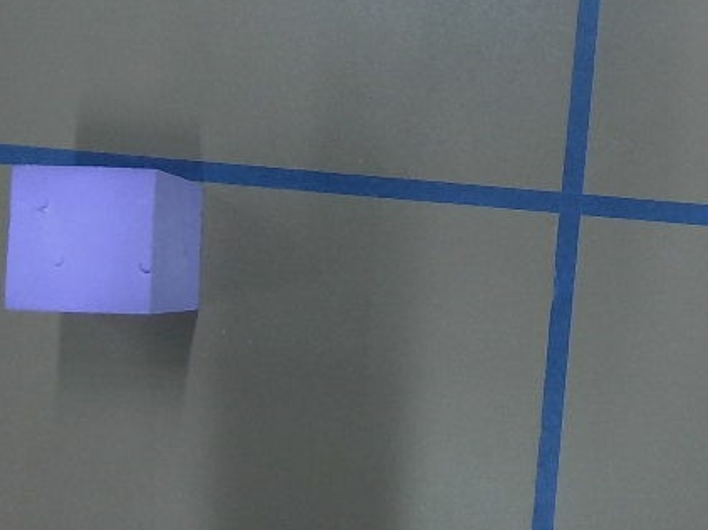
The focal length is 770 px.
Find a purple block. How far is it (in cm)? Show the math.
Pixel: (103, 239)
Endpoints: (9, 236), (200, 244)
Span in the image = √((200 − 9)² + (244 − 236)²) = 191 px
Physical span ≈ 8.2 cm
Depth = focal length × physical span ÷ span in the image = 770 × 8.2 ÷ 191 = 33.1 cm
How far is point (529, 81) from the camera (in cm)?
37.7
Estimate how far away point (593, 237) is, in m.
0.373
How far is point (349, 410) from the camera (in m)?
0.372
